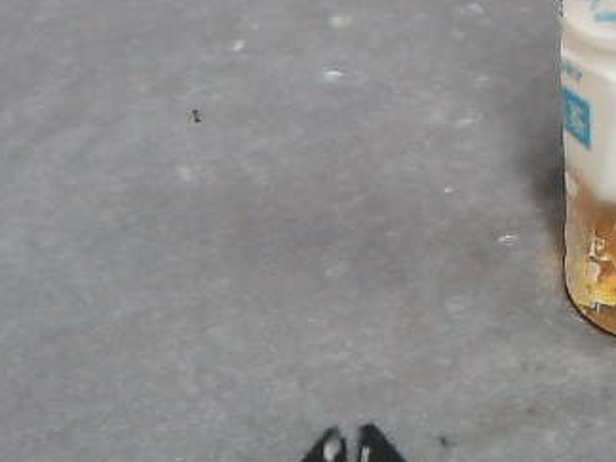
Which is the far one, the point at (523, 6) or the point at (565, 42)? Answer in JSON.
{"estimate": "point at (523, 6)"}
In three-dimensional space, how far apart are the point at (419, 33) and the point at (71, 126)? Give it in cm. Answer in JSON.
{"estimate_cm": 19}
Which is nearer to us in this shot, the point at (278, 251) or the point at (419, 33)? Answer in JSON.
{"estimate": "point at (278, 251)"}
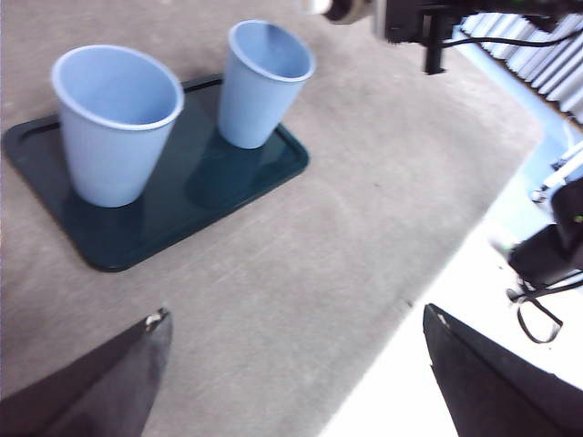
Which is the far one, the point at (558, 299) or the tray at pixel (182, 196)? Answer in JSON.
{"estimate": "point at (558, 299)"}
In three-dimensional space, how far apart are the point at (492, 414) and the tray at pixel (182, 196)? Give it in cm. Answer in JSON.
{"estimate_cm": 34}
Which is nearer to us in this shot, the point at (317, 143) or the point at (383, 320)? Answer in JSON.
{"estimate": "point at (383, 320)"}
